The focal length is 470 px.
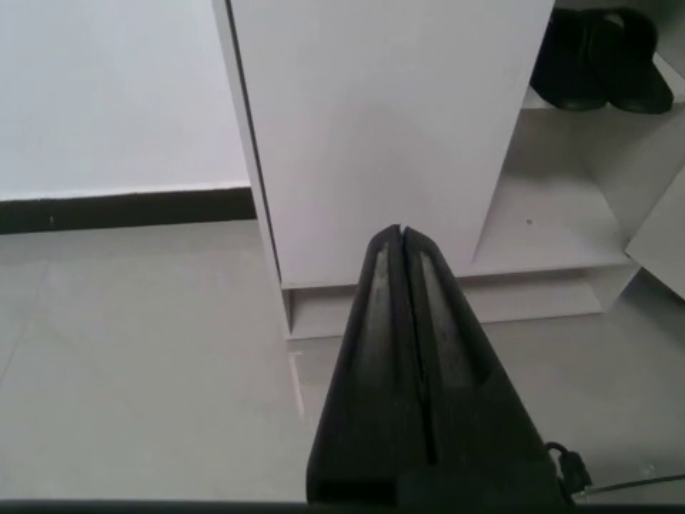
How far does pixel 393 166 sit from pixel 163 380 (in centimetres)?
38.5

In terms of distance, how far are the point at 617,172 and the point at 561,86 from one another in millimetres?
197

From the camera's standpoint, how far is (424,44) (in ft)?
1.053

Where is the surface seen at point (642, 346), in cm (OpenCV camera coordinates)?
(40.4, 12.0, 60.5)

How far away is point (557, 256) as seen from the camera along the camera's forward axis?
0.544m

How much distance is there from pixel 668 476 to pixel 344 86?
0.547 m

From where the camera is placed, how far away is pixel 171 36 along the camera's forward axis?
0.526 m

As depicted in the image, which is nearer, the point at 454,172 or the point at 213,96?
the point at 454,172

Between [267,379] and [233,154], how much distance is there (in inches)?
11.76

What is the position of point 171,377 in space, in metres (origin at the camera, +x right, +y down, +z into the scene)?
(-0.207, 0.146, 0.571)

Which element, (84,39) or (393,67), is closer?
(393,67)

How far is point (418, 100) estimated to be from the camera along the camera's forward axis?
35.3 centimetres

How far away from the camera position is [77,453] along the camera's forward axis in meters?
0.519

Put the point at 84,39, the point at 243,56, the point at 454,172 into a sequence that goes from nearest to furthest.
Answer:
1. the point at 243,56
2. the point at 454,172
3. the point at 84,39

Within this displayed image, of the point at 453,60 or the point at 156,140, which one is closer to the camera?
the point at 453,60

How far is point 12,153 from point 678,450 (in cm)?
89.7

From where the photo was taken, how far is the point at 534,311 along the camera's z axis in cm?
62.8

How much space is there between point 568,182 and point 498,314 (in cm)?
20.0

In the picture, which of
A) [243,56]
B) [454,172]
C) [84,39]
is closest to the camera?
[243,56]

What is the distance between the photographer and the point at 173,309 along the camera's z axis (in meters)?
0.625

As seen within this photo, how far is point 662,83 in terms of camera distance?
424 millimetres

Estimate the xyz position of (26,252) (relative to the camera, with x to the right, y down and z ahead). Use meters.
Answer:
(-0.449, -0.007, 0.676)

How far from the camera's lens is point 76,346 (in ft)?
1.949
